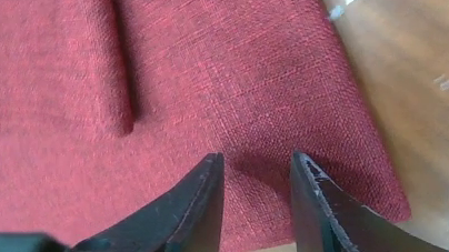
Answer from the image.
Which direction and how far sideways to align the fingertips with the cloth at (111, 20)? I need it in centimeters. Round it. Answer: left: 5
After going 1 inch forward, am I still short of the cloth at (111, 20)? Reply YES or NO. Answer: YES
